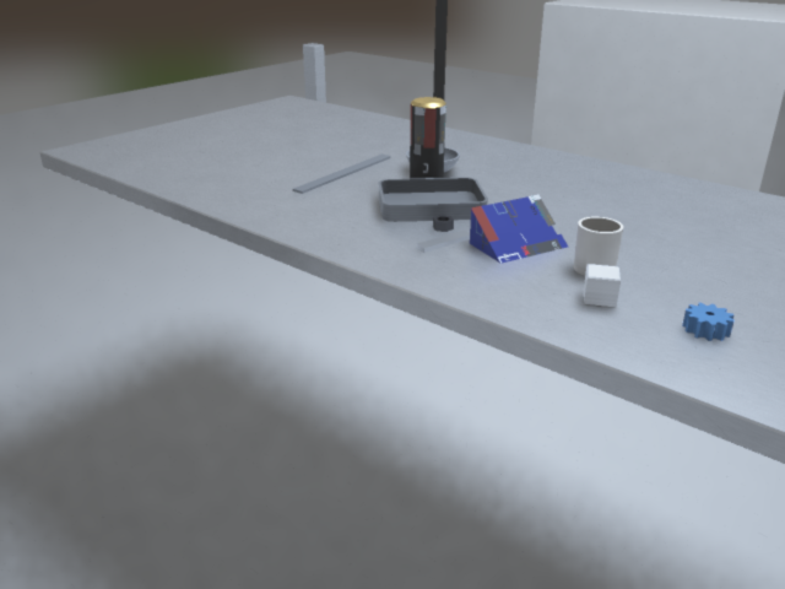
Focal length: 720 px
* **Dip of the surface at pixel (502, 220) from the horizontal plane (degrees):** 35 deg
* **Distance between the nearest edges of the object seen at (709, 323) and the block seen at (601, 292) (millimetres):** 69 mm
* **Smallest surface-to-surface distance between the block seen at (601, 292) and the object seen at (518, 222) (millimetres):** 104 mm
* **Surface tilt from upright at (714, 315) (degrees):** 87 deg
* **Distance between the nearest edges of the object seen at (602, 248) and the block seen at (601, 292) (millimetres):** 37 mm
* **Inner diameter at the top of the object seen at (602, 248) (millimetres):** 45 mm
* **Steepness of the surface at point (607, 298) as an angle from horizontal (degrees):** 90 deg
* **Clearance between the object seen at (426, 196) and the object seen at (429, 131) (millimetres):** 6 mm
